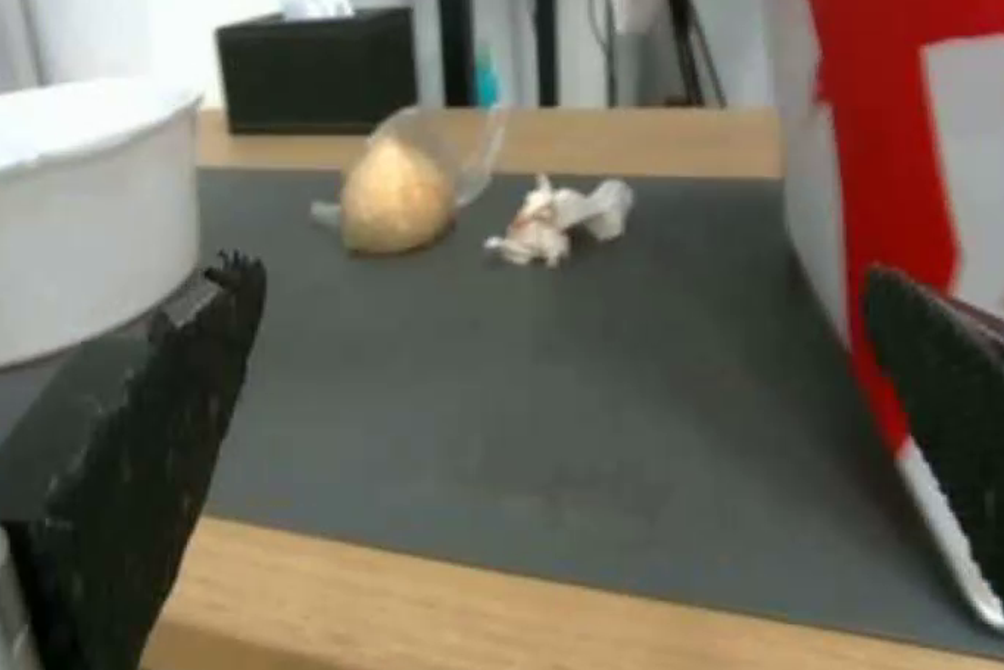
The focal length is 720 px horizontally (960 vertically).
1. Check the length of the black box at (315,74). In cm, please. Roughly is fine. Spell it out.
Twenty-two centimetres
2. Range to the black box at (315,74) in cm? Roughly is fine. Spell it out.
Eighty-two centimetres
